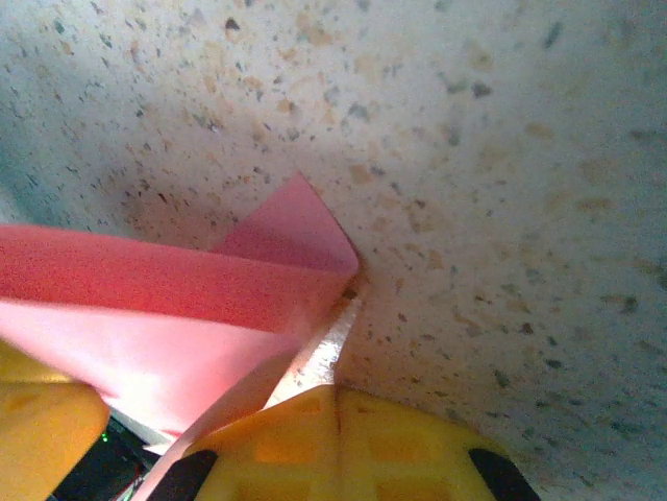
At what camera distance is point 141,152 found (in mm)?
83

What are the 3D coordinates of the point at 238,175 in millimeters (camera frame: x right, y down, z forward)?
(-16, -13, 68)

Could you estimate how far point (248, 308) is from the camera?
0.069m

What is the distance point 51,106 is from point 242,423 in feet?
0.283

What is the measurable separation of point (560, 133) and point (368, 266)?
32 millimetres

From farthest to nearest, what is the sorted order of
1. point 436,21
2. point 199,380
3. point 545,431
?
point 199,380 > point 545,431 > point 436,21

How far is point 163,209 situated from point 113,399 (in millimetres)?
55

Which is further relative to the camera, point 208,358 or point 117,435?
point 117,435

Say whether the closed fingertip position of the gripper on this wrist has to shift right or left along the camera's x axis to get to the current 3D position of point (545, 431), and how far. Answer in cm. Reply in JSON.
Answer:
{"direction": "right", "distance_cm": 3.0}

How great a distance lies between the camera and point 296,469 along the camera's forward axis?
0.059 m

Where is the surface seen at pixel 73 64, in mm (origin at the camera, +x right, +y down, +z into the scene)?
(-51, -37, 79)

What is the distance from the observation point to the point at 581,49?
32 millimetres

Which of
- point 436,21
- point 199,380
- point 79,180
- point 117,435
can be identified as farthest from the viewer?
point 117,435

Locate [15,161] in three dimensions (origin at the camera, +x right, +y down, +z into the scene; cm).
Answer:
(-10.8, -3.2, 13.7)

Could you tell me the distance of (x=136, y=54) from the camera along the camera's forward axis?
0.066m

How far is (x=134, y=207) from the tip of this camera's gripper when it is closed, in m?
0.069

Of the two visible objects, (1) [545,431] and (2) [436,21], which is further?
(1) [545,431]

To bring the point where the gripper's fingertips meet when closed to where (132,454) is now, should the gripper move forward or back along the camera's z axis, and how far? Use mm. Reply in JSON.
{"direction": "forward", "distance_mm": 334}

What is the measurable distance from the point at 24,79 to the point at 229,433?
0.095m

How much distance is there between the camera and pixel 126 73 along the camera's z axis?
7.0 cm

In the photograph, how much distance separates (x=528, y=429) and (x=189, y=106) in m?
0.073

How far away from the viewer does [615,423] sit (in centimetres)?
5.1

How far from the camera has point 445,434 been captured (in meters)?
0.068

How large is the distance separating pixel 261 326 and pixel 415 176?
0.122ft

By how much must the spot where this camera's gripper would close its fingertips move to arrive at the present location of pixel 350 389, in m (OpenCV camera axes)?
(0.002, -0.006, -0.006)

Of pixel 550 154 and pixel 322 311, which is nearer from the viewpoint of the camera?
pixel 550 154

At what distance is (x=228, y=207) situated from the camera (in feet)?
0.247
